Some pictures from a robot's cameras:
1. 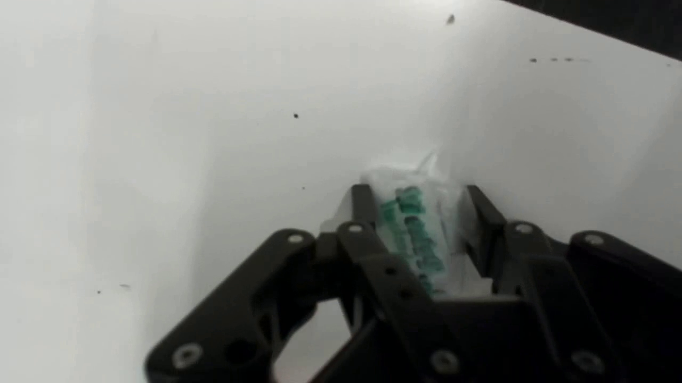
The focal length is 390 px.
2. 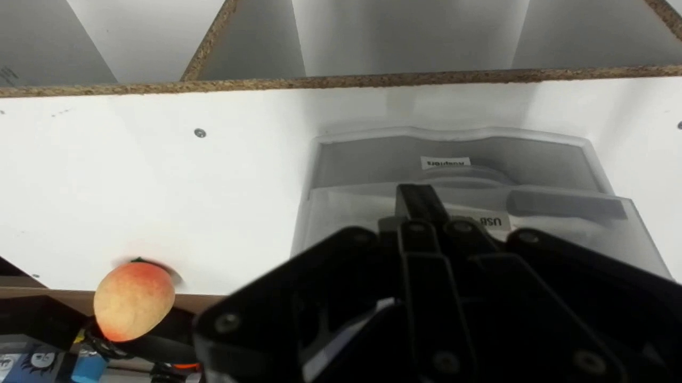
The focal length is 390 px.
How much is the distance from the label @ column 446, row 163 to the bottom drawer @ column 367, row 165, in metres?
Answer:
0.045 meters.
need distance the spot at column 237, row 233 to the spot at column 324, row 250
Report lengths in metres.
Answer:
0.267 meters.
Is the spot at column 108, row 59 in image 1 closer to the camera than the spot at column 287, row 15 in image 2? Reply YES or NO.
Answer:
YES.
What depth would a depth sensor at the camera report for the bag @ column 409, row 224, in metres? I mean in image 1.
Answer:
0.158 meters.
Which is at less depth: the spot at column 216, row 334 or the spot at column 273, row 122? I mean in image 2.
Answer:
The spot at column 216, row 334.
